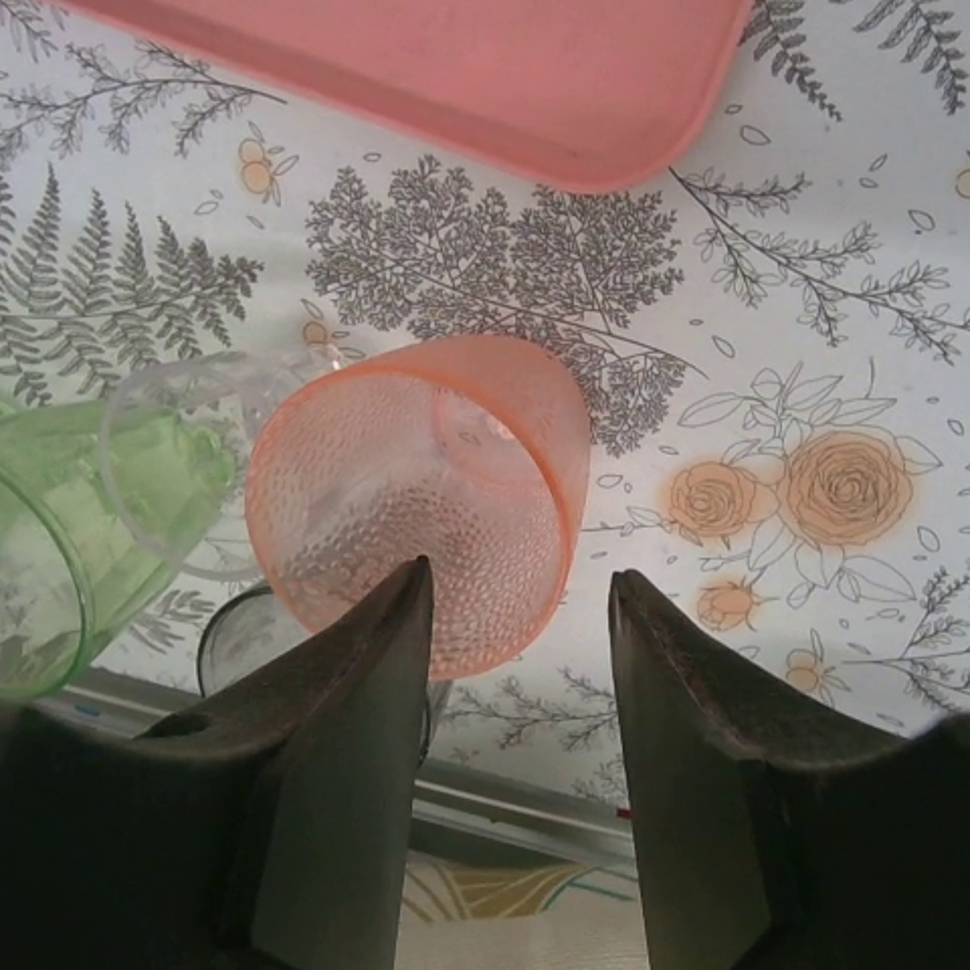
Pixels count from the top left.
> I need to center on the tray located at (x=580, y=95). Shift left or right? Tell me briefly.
Right, that's it.
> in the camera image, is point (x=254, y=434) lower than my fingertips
No.
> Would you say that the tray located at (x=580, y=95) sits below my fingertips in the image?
No.
